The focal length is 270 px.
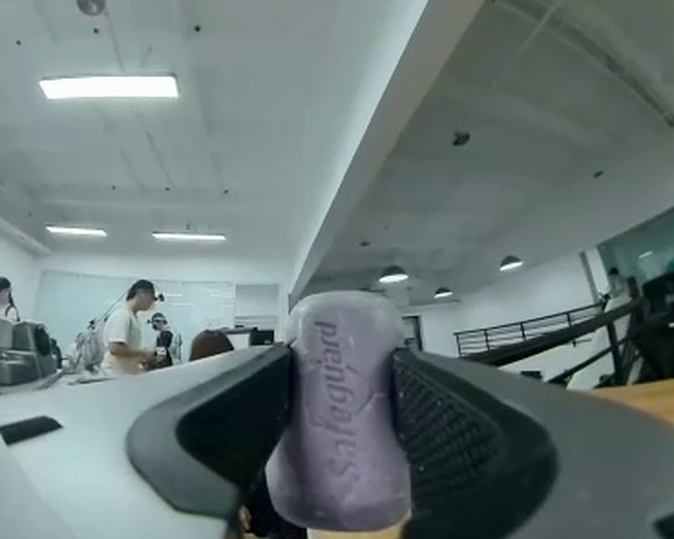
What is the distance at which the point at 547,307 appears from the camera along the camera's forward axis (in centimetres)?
586.0

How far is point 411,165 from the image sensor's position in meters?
3.901

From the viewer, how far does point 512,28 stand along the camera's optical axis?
174.8cm

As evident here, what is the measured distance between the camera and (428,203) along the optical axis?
16.551 feet

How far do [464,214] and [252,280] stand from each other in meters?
4.718

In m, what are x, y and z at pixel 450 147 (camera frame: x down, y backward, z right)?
(-1.727, -3.534, 1.657)

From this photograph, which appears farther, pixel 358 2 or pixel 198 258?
pixel 198 258

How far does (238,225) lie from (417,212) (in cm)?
377.7

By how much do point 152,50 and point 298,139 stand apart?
206.9cm

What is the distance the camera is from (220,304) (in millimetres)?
5358

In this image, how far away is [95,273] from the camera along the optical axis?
488.4 centimetres

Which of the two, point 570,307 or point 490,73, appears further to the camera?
point 570,307

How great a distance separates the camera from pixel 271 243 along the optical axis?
5.743 metres

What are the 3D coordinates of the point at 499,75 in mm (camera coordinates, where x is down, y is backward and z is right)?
(-2101, -2327, 1859)

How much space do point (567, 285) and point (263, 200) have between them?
7025mm

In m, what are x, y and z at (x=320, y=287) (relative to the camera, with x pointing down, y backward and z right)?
(0.523, -7.846, -0.464)

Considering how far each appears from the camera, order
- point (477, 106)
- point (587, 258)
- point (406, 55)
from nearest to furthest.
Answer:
point (406, 55) → point (477, 106) → point (587, 258)

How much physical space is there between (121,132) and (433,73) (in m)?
3.954

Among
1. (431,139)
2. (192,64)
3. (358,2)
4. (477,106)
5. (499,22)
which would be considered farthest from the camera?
(431,139)

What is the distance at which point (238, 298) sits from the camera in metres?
5.627

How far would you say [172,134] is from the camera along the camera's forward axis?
9.974 feet

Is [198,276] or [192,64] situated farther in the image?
[198,276]

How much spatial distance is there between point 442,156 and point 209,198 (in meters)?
4.089
